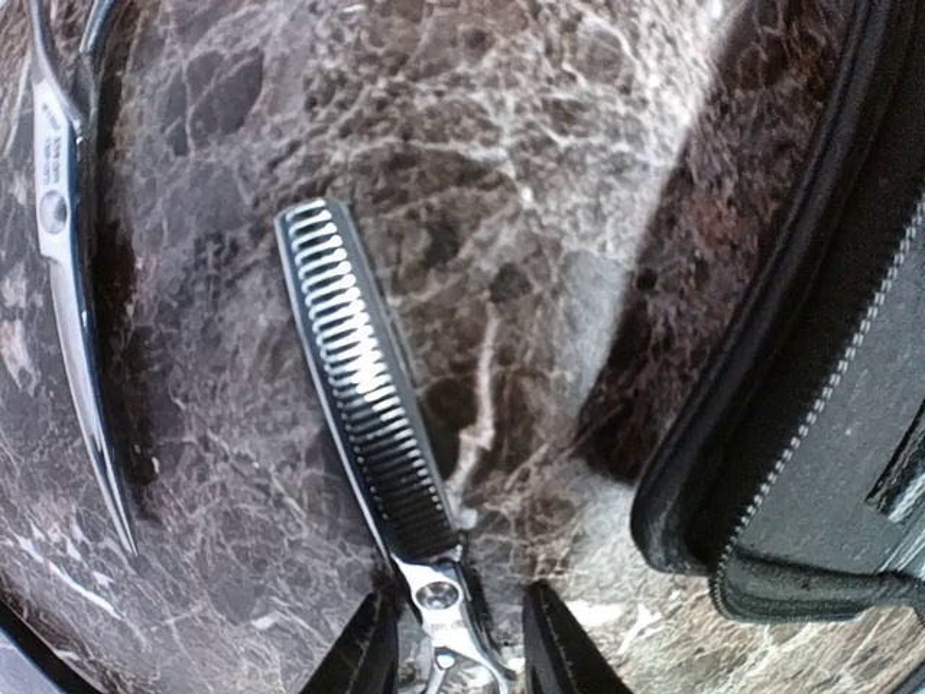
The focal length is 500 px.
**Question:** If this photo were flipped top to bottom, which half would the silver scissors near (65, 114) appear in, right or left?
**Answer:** Left

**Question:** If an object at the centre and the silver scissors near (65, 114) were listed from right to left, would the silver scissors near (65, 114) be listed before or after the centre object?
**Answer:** After

